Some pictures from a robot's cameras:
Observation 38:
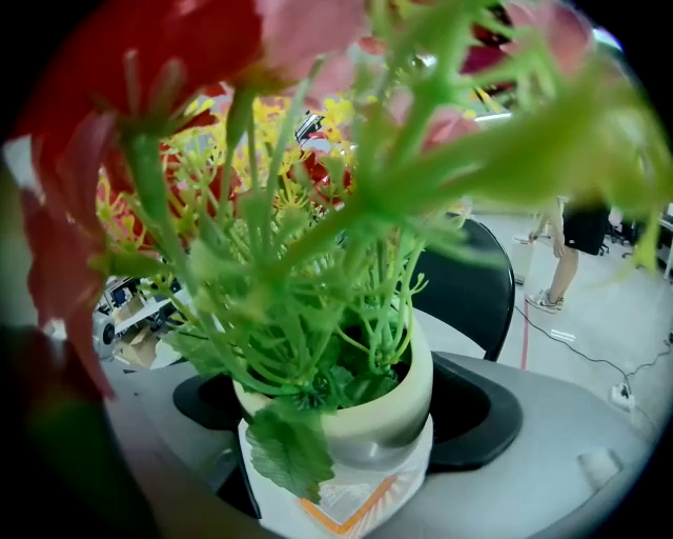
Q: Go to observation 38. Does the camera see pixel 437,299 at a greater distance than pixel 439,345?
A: yes
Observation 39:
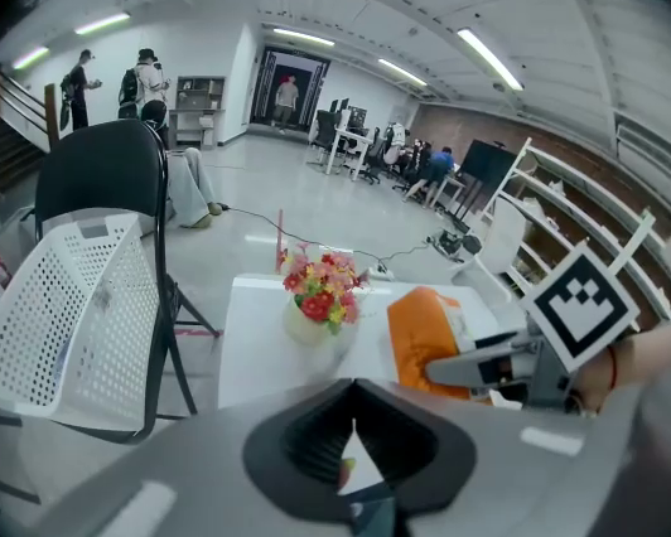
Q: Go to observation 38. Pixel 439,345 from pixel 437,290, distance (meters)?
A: 0.089 meters
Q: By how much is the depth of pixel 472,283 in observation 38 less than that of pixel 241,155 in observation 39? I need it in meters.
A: 2.569 meters
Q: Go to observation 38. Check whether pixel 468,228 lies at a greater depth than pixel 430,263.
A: no
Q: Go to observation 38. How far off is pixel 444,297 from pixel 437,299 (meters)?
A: 0.012 meters
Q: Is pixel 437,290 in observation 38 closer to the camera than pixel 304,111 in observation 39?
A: yes
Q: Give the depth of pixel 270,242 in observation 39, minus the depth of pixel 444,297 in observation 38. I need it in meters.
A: 1.084 meters
